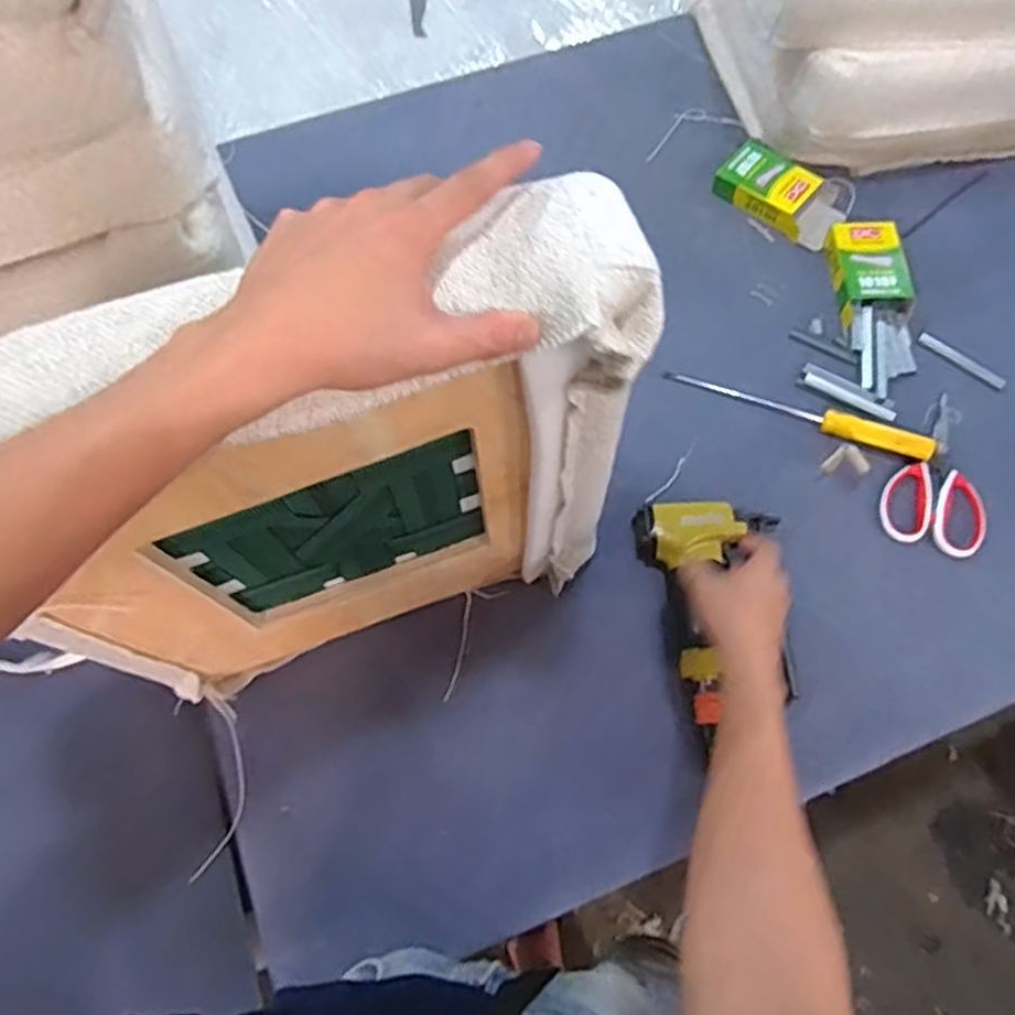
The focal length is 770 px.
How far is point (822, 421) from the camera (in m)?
0.821
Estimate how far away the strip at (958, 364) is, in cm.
85.5
